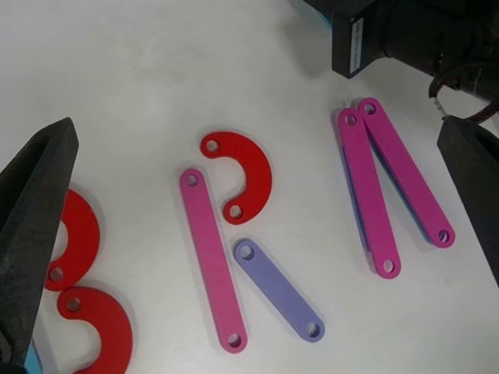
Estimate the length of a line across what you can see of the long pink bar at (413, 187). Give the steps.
Actual size ≈ 13.0 cm
Edge pixels: (362, 99), (447, 246)
Size in the image = √((447 − 362)² + (246 − 99)²) = 170 px
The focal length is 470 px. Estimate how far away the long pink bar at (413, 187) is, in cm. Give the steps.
Depth = focal length × actual size / size in the image = 470 × 13.0 / 170 = 35.9 cm
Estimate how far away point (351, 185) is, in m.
0.357
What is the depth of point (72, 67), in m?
0.338
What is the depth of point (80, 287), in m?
0.302
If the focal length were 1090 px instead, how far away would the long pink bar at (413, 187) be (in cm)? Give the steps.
Depth = focal length × actual size / size in the image = 1090 × 13.0 / 170 = 83.4 cm
